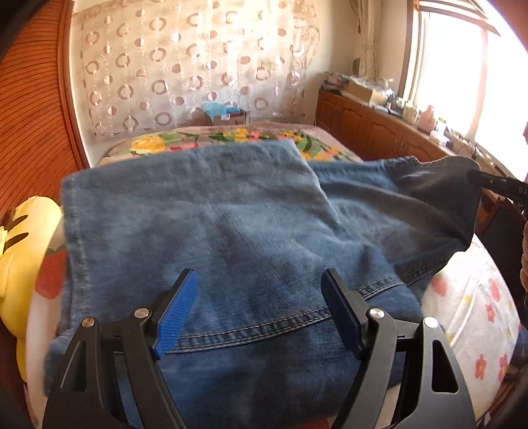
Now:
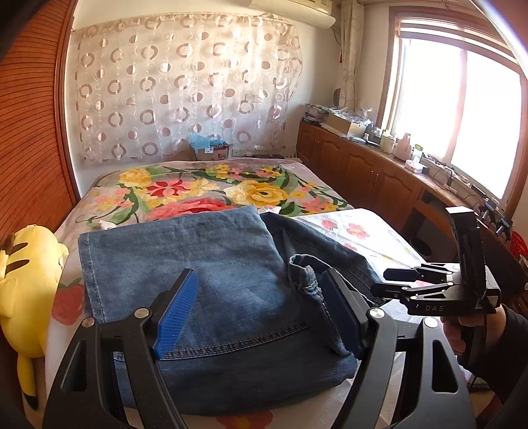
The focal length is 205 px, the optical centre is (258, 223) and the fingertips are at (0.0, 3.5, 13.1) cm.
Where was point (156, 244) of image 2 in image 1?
[164, 179]
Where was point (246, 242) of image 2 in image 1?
[286, 181]
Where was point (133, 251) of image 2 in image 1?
[132, 190]
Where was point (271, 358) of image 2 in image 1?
[339, 341]
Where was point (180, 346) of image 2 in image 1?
[192, 330]
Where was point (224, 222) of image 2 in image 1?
[256, 154]
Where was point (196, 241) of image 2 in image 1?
[220, 176]
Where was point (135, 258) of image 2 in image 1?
[133, 200]
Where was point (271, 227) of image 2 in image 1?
[313, 169]
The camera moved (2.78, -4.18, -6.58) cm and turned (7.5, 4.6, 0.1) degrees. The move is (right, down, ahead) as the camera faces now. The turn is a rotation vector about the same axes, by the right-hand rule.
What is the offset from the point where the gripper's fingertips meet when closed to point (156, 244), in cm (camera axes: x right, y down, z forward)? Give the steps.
Same point in image 1: (164, 179)
Lens distortion: too large to triangulate
Depth ≈ 22.7 cm
Right of the camera ≈ -12.4 cm
Down from the camera ≈ 2.5 cm
From the fingertips = (right, down, depth) - fingertips = (-12.4, 2.5, 22.7) - (0.0, 3.5, 13.1) = (-12.4, -1.0, 9.6) cm
Is that point where the fingertips would close? no
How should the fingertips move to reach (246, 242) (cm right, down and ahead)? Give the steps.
Same point in image 1: (286, 181)
Lens distortion: small
With the camera's turn undone = (286, 181) rotated by (-7.5, -4.6, -0.1) degrees = (269, 209)
Parallax in y = 209 - 242 = -33 px
Pixels from centre = 209 - 223 = -14 px
Depth = (focal length * move down - pixels from centre * move ahead) / parallax = (205 * (-4.18) - (-14) * (-6.58)) / (-33) = (-856.9 - 92.12) / (-33) = -949.02 / (-33) = 28.8 cm
Right of the camera ≈ -1.6 cm
Down from the camera ≈ 2.8 cm
From the fingertips = (right, down, depth) - fingertips = (-1.6, 2.8, 28.8) - (0.0, 3.5, 13.1) = (-1.6, -0.7, 15.7) cm
Is that point where the fingertips would close? no
